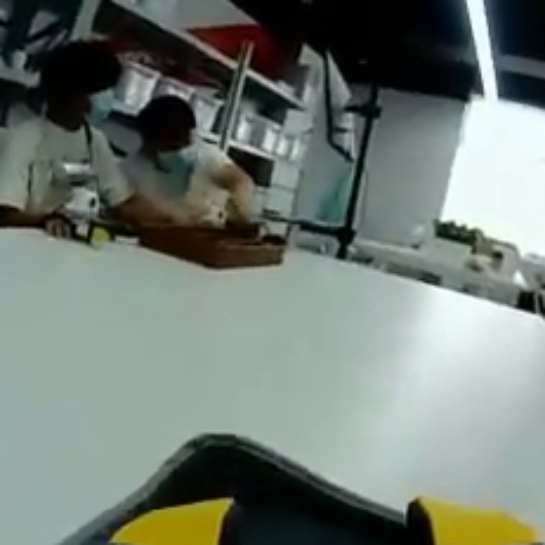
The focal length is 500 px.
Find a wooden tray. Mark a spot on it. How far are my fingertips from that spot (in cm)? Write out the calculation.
Where the fingertips would meet: at (307, 473), depth ≈ 12.4 cm
Wooden tray: at (201, 246), depth ≈ 110.1 cm
Ahead = object depth - fingertip depth = 110.1 - 12.4 = 97.7 cm
Right of the fingertips ≈ -25.8 cm
Down from the fingertips ≈ -12.9 cm
Distance = √(ahead² + right² + down²) = √(97.7² + (-25.8)² + (-12.9)²) = 101.9 cm
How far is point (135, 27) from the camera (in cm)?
258.0
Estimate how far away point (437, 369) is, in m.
0.700
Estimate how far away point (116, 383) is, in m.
0.414
